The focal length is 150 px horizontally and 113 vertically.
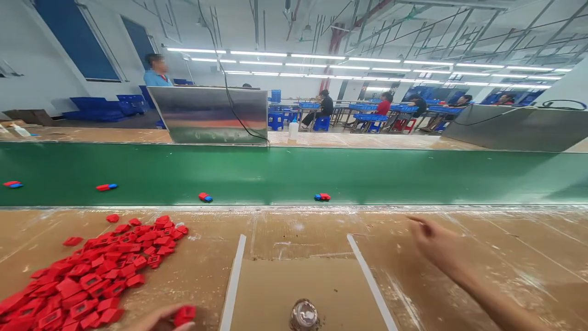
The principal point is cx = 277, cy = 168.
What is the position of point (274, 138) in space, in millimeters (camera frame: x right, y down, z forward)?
(-20, -301, 1124)

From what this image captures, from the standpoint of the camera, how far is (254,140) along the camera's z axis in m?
0.960

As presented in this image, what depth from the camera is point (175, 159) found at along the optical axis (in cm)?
102.9

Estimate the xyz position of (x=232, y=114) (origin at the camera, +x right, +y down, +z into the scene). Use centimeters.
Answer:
(-25.2, -40.3, 82.7)

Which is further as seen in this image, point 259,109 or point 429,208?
point 259,109

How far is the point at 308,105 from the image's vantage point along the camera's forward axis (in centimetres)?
332.0

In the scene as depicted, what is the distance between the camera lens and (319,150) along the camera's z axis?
1.007 meters

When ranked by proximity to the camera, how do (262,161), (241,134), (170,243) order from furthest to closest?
(262,161)
(241,134)
(170,243)

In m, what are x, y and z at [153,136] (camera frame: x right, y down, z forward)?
(-0.953, -0.329, 1.126)

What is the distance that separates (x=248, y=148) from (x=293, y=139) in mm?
345

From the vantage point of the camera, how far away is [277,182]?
122.8 centimetres

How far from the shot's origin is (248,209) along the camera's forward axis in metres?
0.456

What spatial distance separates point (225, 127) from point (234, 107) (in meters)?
0.174

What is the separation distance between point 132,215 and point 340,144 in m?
1.146

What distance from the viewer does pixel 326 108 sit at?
356.7 cm

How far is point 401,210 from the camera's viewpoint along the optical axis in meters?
0.486

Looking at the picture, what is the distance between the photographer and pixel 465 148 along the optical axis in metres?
1.258

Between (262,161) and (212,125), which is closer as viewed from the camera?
(212,125)

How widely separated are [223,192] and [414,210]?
48.70 inches

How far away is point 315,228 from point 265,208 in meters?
0.165

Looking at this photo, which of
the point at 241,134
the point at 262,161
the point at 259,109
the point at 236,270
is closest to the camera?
the point at 236,270

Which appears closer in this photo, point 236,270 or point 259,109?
point 236,270

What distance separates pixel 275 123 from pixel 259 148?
113.71 inches
